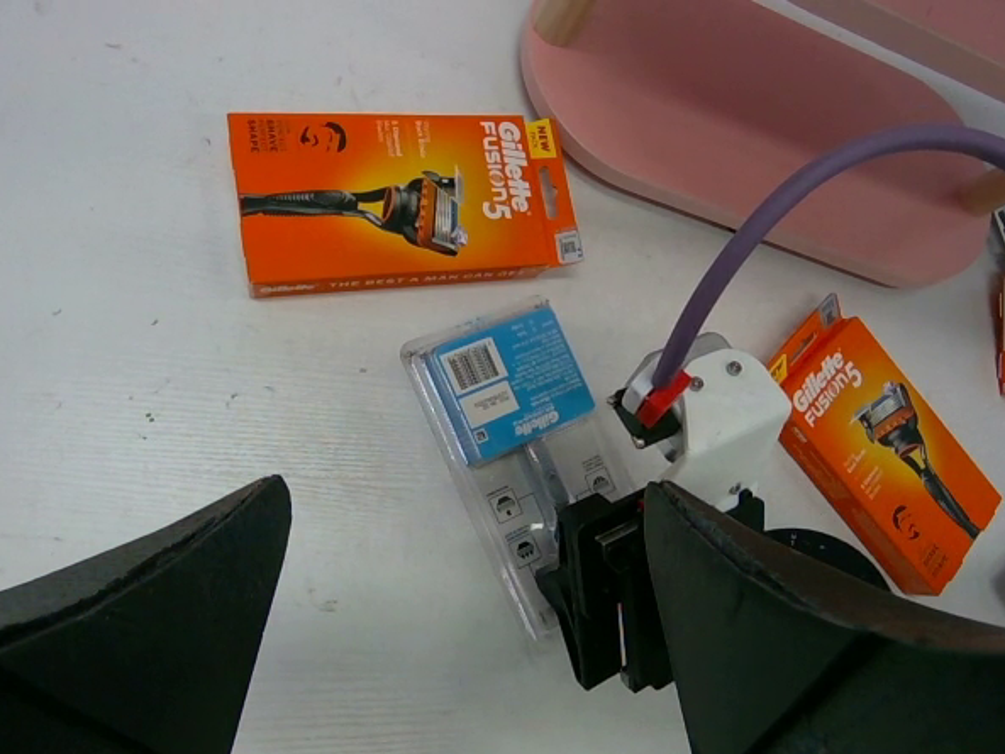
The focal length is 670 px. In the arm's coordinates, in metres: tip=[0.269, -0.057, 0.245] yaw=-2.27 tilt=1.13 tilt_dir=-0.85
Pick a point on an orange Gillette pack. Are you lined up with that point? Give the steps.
Orange Gillette pack: pixel (870, 441)
Spot straight below the gripper: (359, 534)
Gap right in the picture ≈ 0.334 m
Gap up in the picture ≈ 0.068 m
Picture right, in the arm's axes = (cos(yaw), sin(yaw)) = (cos(-2.27), sin(-2.27)) = (-0.644, -0.765)
Picture up, in the arm's axes = (-sin(yaw), cos(yaw)) = (0.765, -0.644)
Move = gap right · picture right + gap up · picture up = 0.334 · (-0.644, -0.765) + 0.068 · (0.765, -0.644) = (-0.163, -0.299) m
New position = tip + move = (0.269, -0.057) + (-0.163, -0.299) = (0.106, -0.356) m
Distance to move = √((-0.163)² + (-0.299)²) = 0.341 m
Lined up (within 0.02 m)? 0.341 ≥ 0.02, so no
